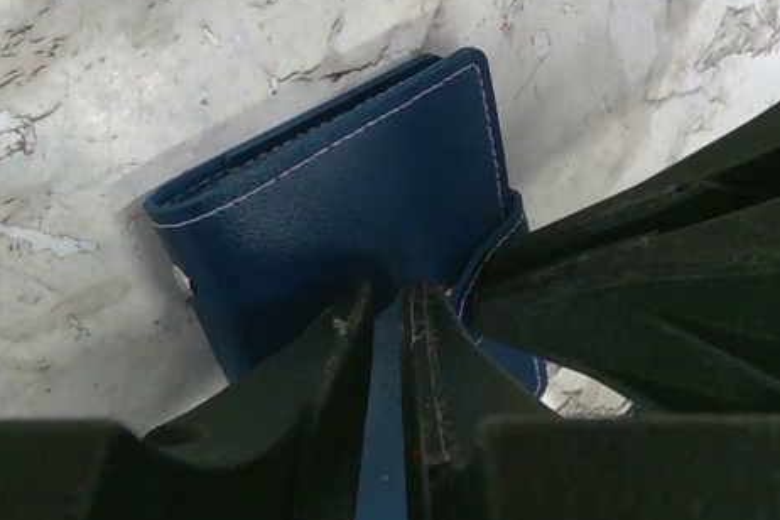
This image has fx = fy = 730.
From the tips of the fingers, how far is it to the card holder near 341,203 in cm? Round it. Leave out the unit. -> 2
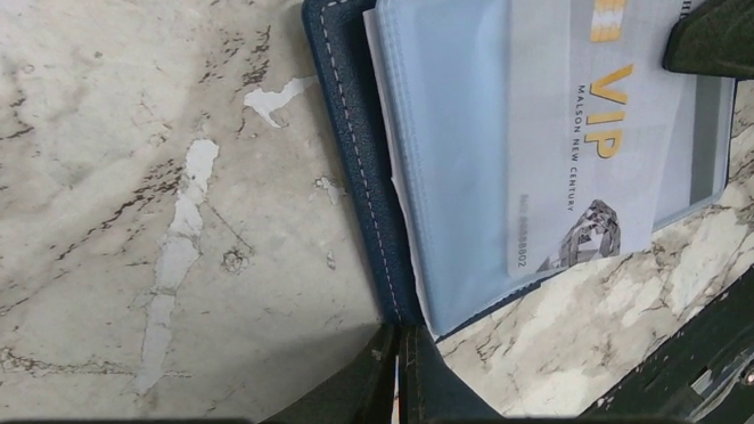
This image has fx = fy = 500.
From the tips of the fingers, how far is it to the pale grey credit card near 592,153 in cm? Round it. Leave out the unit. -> 8
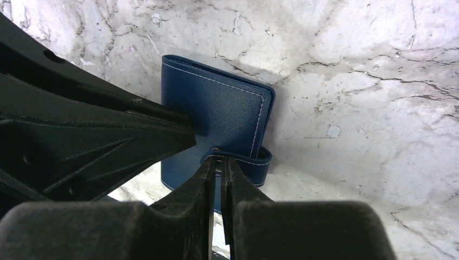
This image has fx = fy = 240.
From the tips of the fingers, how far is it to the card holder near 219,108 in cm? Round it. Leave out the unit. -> 3
